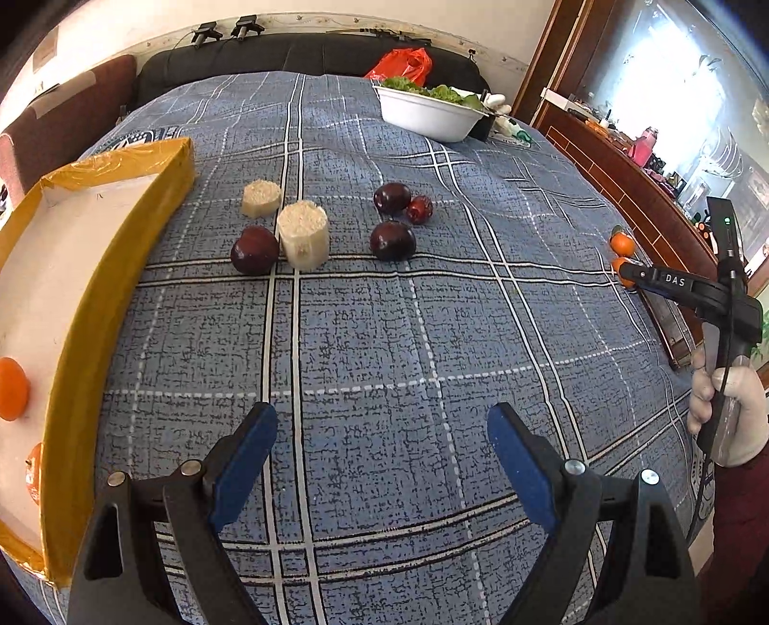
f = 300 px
Q1. What would you say the width of the beige round slice at (303, 222) is? A rough figure will do.
A1. 27 mm.

Q2. Report the depth value at the beige round slice at (303, 222). A rough figure will do.
A2. 154 mm.

